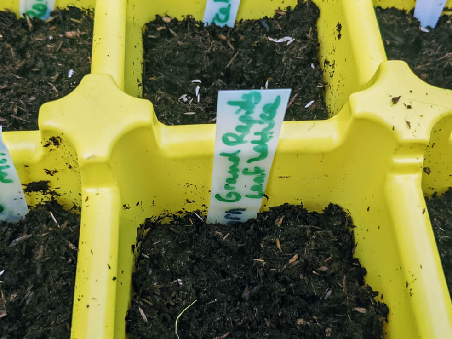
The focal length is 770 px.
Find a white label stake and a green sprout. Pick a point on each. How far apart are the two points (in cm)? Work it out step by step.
White label stake: pixel (244, 151), depth ≈ 17.2 cm
Green sprout: pixel (176, 325), depth ≈ 16.9 cm
Gap in the image plane ≈ 4.1 cm
Depth gap = 17.2 - 16.9 = 0.3 cm
Distance = √(gap in the image plane² + depth gap²) = √(4.1² + 0.3²) = 4.1 cm
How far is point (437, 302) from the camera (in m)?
0.16
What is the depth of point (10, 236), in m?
0.18
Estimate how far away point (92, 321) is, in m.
0.15
